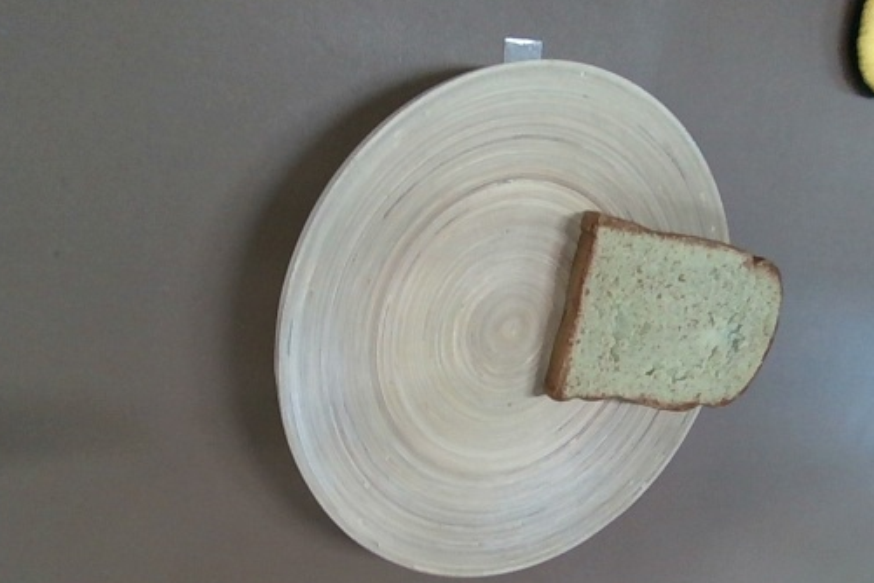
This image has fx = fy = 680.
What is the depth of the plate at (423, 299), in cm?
39.0
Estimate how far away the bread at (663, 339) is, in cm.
43.0
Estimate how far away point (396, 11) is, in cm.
33.1
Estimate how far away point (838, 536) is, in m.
0.70
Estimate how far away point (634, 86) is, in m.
0.36
